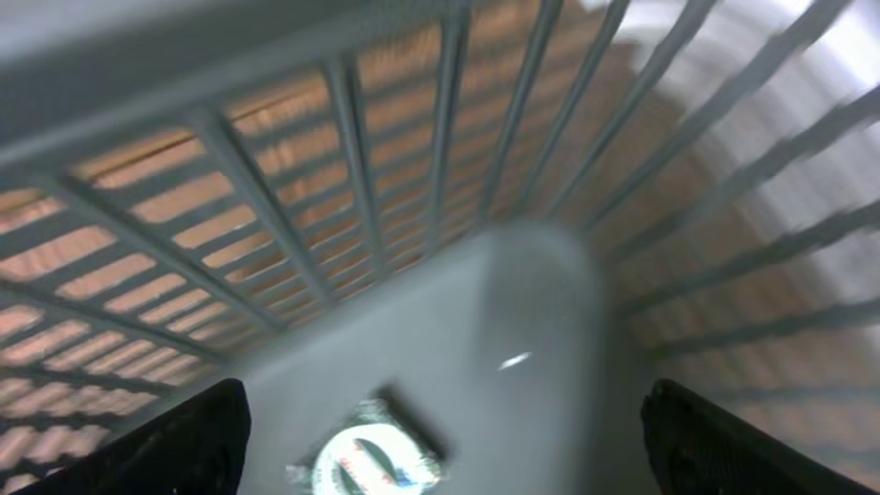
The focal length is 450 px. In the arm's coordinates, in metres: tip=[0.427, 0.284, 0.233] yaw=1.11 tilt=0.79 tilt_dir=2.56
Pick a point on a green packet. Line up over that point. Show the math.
Green packet: pixel (374, 459)
Where the gripper would land: (400, 400)
Gap right in the image ≈ -0.014 m
Gap up in the image ≈ -0.036 m
Image right, in the arm's axes = (cos(yaw), sin(yaw)) = (cos(1.11), sin(1.11)) = (0.445, 0.896)
Image up, in the arm's axes = (-sin(yaw), cos(yaw)) = (-0.896, 0.445)
Move = gap right × image right + gap up × image up = -0.014 × (0.445, 0.896) + (-0.036) × (-0.896, 0.445) = (0.026, -0.029) m
Goal = tip + move = (0.427, 0.284) + (0.026, -0.029) = (0.453, 0.255) m
Length of the move = √(0.026² + (-0.029)²) = 0.039 m
Lined up before the move (within 0.02 m)? 0.039 ≥ 0.02, so no
